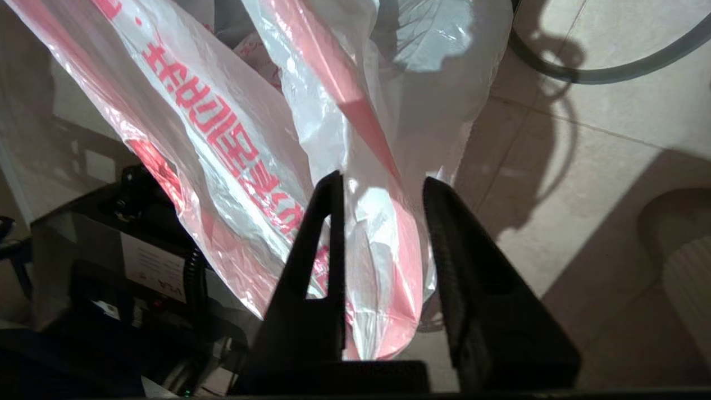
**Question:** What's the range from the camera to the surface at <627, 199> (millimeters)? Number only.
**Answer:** 511

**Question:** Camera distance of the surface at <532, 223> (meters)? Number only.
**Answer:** 0.571

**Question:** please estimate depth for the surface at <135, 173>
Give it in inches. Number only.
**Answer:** 17.9

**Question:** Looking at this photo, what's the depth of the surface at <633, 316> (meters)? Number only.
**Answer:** 0.603

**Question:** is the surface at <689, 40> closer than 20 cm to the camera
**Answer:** no

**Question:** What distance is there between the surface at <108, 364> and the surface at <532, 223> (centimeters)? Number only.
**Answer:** 59.5

